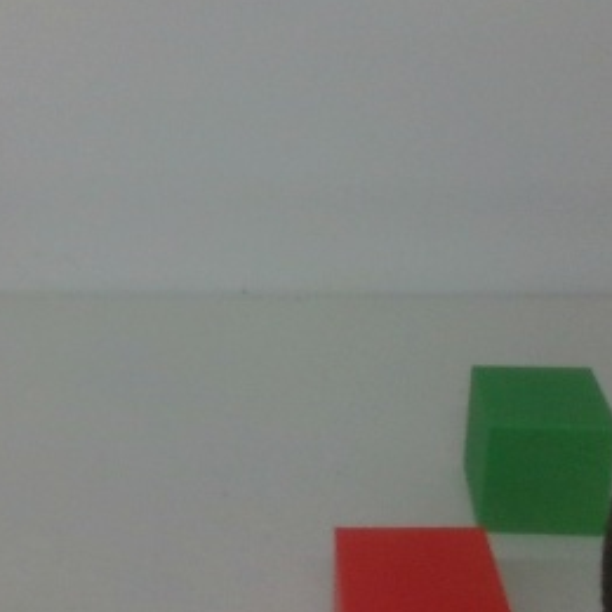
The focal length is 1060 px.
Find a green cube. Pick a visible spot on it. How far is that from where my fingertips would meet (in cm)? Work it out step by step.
Where the fingertips would meet: pixel (287, 560), depth: about 11.9 cm
Green cube: pixel (542, 427), depth: about 41.2 cm
Ahead = object depth - fingertip depth = 41.2 - 11.9 = 29.3 cm
Right of the fingertips: about 10.8 cm
Down from the fingertips: about 1.9 cm
Total distance = sqrt(ahead^2 + right^2 + down^2) = sqrt(29.3^2 + 10.8^2 + 1.9^2) = 31.3 cm
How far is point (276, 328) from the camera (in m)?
0.597
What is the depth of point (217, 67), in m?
0.586
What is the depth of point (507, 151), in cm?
60.2
